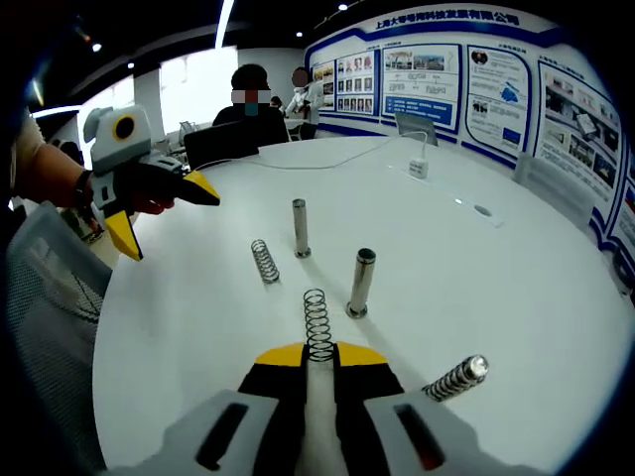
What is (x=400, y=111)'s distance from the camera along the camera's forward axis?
2111 mm

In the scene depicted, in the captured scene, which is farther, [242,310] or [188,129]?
[188,129]

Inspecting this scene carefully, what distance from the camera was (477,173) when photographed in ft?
1.75

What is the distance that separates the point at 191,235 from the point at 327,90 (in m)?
4.20

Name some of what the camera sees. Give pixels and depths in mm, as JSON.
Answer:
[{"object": "pin", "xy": [361, 282], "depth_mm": 129}, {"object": "spring", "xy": [317, 318], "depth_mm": 151}]

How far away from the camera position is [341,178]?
385mm

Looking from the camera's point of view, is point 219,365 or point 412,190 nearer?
point 219,365

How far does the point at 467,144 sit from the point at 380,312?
2.24 meters

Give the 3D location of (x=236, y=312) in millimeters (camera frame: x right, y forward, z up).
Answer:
(-68, 153, -54)

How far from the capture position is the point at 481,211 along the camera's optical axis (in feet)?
0.98

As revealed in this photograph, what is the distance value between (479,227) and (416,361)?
0.25m

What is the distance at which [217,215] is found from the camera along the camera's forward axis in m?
0.28

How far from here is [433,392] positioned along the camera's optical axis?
0.278 ft

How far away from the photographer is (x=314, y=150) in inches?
23.74

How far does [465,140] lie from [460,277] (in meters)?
2.16

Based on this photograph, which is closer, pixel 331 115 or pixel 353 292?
pixel 353 292

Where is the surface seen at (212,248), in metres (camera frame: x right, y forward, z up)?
(-0.126, 0.220, -0.003)

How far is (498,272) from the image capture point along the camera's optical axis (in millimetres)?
180
